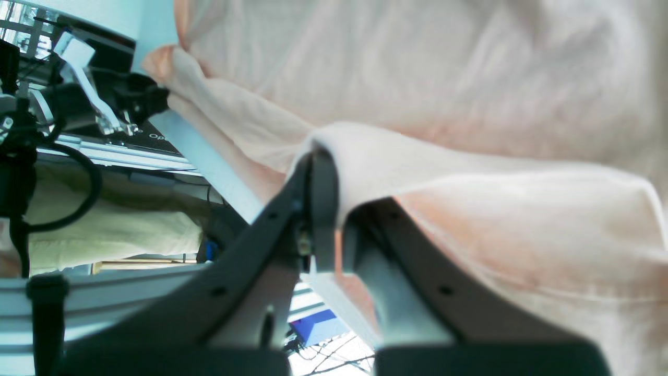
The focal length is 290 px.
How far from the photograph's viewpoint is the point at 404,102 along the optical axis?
0.206 metres

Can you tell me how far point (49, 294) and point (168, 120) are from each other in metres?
0.347

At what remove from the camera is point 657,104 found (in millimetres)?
126

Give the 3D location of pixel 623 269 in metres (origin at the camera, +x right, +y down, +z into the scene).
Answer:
(0.139, 0.039, 0.135)

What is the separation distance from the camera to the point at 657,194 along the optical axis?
0.408ft

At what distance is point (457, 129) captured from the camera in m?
0.183

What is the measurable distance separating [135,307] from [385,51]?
0.283 metres

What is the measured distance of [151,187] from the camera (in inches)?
41.96

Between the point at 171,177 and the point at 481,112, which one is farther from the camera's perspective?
the point at 171,177

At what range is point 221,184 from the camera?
359mm

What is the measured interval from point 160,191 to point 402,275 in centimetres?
122.4

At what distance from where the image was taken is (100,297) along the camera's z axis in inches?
8.82

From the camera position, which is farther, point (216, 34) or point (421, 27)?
point (216, 34)

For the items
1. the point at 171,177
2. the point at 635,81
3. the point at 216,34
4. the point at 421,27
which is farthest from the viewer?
the point at 171,177

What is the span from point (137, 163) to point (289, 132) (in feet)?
3.050

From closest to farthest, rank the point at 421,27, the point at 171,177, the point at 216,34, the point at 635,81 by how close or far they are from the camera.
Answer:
the point at 635,81 < the point at 421,27 < the point at 216,34 < the point at 171,177

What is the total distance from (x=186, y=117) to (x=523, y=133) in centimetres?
43.3

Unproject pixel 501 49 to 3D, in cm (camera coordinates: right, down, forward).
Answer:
(9.9, -8.3, 16.9)

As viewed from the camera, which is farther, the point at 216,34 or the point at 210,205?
the point at 210,205

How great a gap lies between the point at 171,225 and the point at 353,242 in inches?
45.22

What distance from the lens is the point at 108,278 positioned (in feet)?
0.798

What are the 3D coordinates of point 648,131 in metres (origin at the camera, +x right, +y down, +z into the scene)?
(0.143, -0.026, 0.128)

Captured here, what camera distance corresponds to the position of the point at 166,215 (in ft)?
3.477
